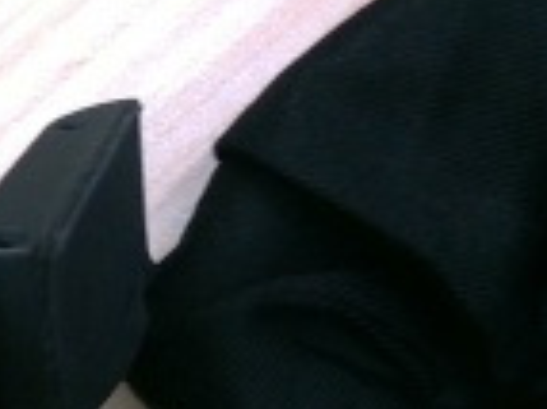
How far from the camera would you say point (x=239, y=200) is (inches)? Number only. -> 3.9
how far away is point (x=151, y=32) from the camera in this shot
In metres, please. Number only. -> 0.128
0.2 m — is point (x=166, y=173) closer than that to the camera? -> yep
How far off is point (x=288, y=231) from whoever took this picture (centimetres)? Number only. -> 9.7
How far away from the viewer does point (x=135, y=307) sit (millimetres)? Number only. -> 91
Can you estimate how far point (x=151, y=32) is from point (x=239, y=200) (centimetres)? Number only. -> 4.3
